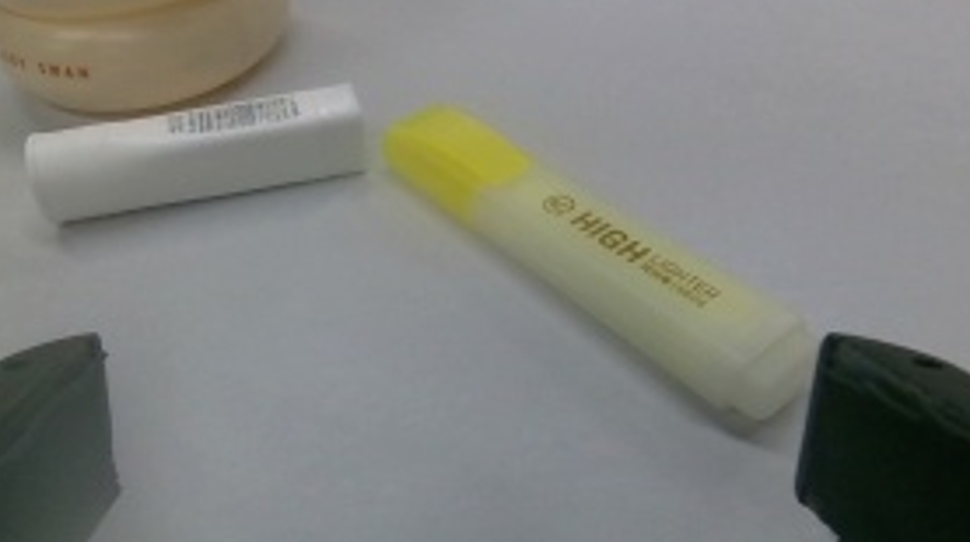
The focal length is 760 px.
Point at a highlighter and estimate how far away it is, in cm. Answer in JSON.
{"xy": [709, 326], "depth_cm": 14.6}
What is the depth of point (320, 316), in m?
0.176
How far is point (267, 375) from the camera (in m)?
0.165
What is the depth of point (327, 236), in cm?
19.6
